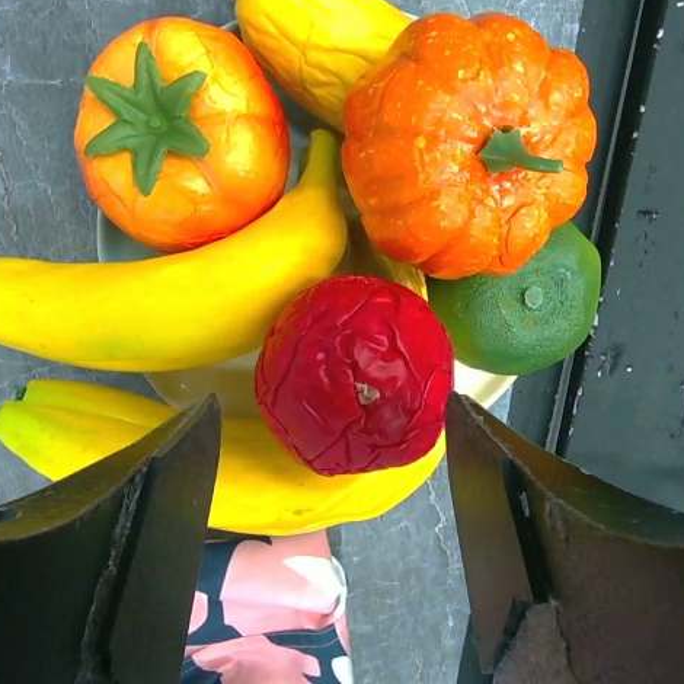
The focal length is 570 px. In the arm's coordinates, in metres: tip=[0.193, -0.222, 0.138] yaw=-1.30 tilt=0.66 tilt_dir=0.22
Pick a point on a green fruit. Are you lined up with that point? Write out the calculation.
Green fruit: at (523, 320)
Going straight down, the gripper lands at: (331, 401)
Gap right in the image ≈ 0.075 m
Gap up in the image ≈ 0.008 m
Image right, in the arm's axes = (cos(yaw), sin(yaw)) = (cos(-1.30), sin(-1.30)) = (0.267, -0.964)
Image up, in the arm's axes = (-sin(yaw), cos(yaw)) = (0.964, 0.267)
Move = gap right * image right + gap up * image up = 0.075 * (0.267, -0.964) + 0.008 * (0.964, 0.267) = (0.028, -0.070) m
Target = tip + move = (0.193, -0.222) + (0.028, -0.070) = (0.221, -0.292) m
Length of the move = sqrt(0.028^2 + (-0.070)^2) = 0.075 m
Lined up (within 0.02 m)? 0.075 >= 0.02, so no
